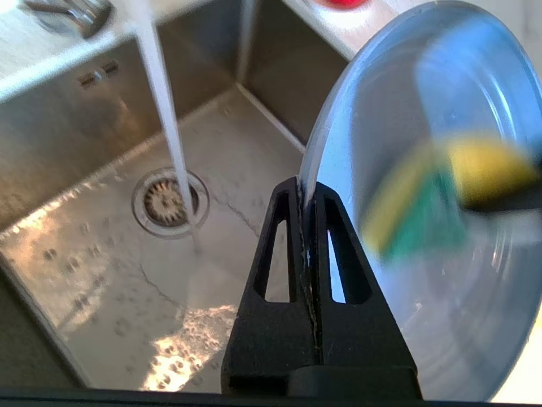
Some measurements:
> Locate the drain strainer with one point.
169,200
